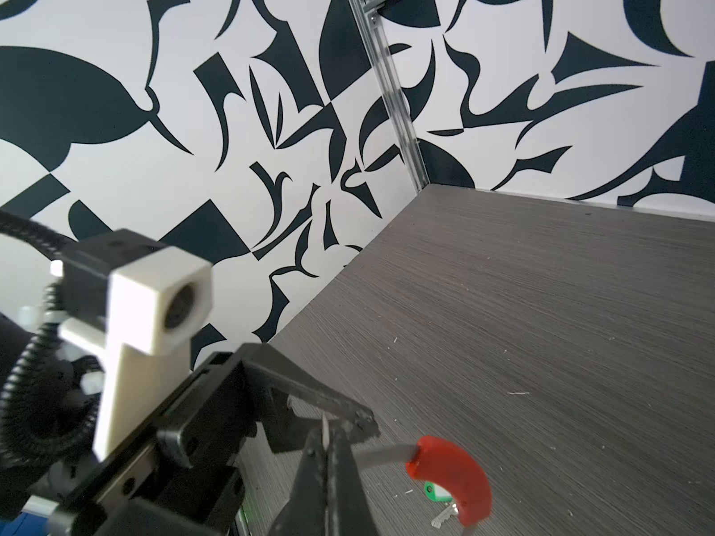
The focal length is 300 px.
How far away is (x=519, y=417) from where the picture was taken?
37.4 cm

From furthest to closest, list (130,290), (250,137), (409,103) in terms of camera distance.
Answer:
(409,103)
(250,137)
(130,290)

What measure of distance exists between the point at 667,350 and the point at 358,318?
40.4 centimetres

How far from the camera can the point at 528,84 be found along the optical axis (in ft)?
1.752

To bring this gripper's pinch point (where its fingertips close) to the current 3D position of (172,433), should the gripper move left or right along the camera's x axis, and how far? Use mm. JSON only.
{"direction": "left", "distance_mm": 70}

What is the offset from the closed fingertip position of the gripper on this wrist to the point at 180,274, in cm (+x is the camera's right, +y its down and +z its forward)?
(-5.4, -4.9, 1.1)

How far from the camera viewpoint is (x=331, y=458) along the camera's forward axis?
0.076 metres

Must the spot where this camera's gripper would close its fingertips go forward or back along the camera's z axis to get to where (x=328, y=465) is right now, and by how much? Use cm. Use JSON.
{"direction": "back", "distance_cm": 1.9}

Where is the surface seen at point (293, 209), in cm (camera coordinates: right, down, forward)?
(-15.2, -12.5, 68.3)

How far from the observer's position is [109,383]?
0.338 ft

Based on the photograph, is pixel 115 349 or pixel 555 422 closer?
pixel 115 349

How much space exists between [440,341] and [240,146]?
0.501 m

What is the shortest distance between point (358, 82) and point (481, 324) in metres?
0.554

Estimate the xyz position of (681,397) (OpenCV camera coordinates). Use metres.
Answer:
(0.320, 0.121, 0.336)

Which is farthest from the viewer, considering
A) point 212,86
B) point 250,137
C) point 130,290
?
point 250,137

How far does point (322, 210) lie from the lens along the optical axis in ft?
2.383

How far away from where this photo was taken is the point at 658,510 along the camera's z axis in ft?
0.948

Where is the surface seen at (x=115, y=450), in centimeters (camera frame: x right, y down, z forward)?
(-10.1, 7.2, 11.4)

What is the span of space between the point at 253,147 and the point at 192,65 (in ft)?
0.515

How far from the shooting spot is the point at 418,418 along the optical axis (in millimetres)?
418

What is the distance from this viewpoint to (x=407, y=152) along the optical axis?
80.6 centimetres

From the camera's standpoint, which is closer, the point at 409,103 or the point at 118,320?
the point at 118,320

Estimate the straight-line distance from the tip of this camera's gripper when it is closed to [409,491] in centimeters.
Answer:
34.2

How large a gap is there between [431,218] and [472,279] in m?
0.215

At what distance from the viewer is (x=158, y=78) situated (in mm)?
472

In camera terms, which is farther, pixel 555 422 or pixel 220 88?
pixel 220 88

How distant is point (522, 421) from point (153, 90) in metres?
0.703
